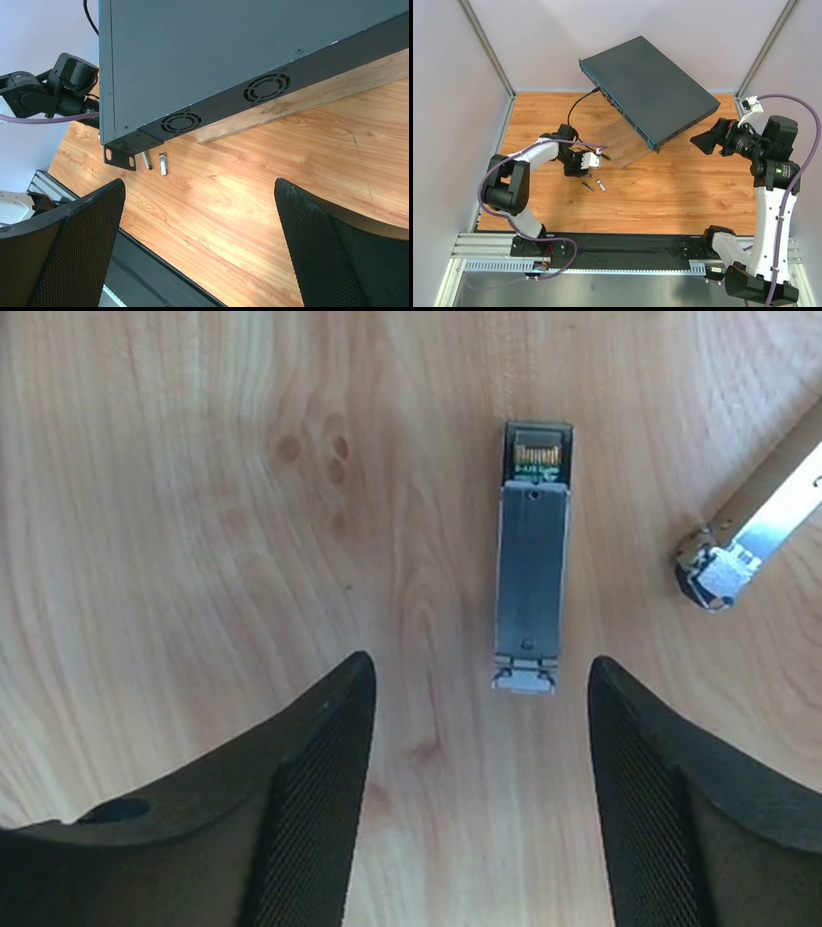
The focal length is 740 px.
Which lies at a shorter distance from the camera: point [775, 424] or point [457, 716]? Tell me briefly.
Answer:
Point [775, 424] is closer to the camera.
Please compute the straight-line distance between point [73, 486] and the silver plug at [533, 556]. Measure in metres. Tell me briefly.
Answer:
About 0.102 m apart.
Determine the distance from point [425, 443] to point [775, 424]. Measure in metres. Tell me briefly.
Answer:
My estimate is 0.068 m.
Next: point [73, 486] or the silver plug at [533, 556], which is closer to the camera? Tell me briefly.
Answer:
Going with the silver plug at [533, 556].
